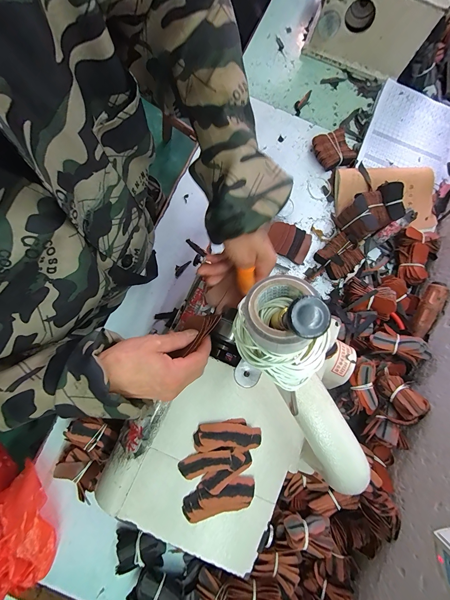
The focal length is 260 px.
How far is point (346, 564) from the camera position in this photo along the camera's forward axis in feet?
1.25

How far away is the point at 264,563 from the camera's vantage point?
0.38 meters

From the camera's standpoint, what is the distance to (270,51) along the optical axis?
24.17 inches

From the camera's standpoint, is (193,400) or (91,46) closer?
(91,46)

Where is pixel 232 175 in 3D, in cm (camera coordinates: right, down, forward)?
(0.8, -13.0, 26.9)

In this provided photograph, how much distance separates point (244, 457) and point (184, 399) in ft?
0.35

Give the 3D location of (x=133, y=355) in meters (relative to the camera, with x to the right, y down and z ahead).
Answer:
(-0.091, 0.055, 0.258)

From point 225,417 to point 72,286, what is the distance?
0.24 metres

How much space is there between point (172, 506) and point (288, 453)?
15.9 cm

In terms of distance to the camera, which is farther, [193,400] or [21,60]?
[193,400]

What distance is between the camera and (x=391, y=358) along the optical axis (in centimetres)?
44.8

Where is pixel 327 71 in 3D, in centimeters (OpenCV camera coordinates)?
(24.3, -54.1, 61.4)

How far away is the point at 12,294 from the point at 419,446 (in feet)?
1.80

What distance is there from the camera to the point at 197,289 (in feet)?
1.22

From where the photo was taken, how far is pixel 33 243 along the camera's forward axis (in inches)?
8.56

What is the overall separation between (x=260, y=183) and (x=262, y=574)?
20.91 inches

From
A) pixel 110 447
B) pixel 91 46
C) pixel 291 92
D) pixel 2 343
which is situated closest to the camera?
pixel 91 46

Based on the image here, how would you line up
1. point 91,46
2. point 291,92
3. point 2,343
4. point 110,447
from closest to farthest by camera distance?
point 91,46, point 2,343, point 110,447, point 291,92

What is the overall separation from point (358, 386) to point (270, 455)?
0.18m

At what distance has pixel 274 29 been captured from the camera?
620 mm

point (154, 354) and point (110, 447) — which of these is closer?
point (154, 354)

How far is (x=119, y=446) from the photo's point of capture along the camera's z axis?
0.34 metres

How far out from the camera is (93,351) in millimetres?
238
